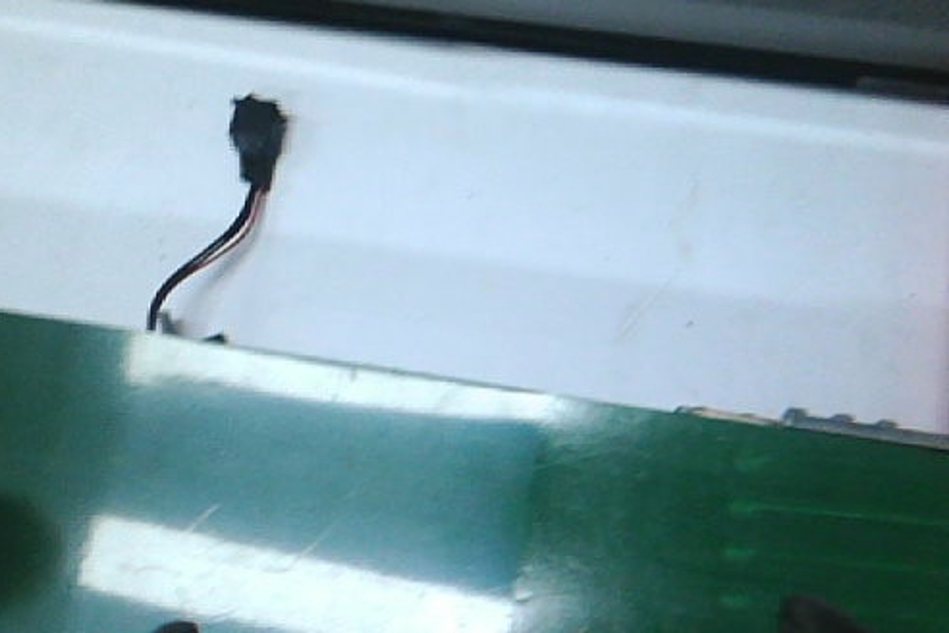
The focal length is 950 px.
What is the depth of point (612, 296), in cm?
39.5
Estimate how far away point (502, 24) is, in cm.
42.4
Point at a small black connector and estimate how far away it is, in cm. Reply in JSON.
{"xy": [257, 128], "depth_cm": 41.4}
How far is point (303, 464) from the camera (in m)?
0.316
